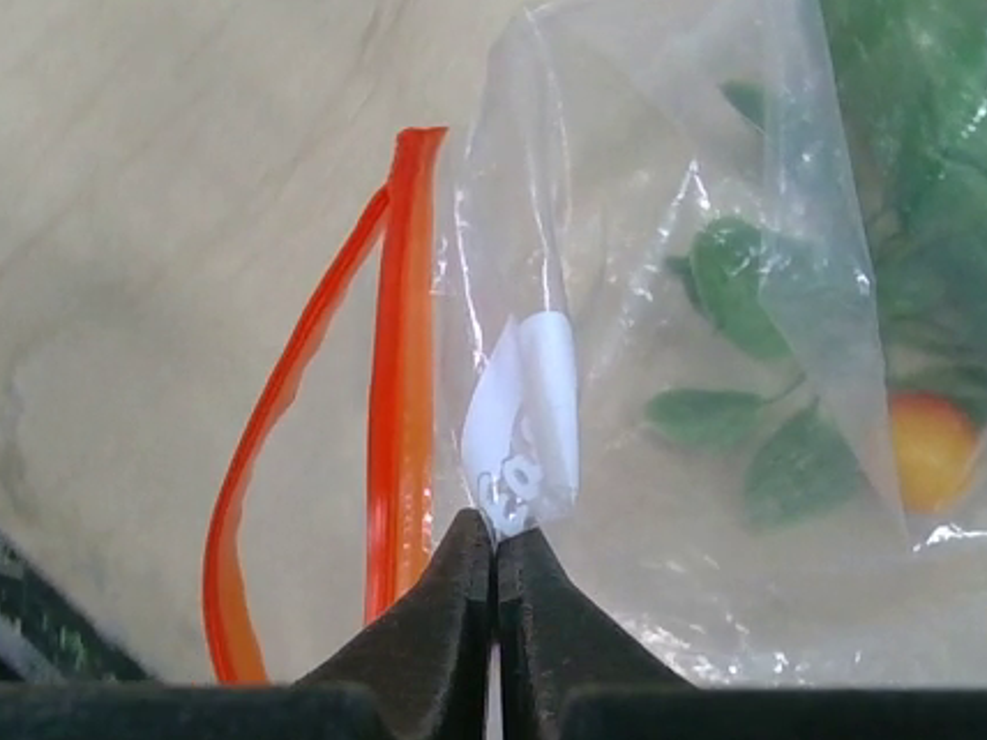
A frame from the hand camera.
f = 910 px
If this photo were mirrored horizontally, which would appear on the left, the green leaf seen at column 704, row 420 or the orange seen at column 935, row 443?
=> the orange
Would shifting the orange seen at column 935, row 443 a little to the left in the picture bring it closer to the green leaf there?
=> yes
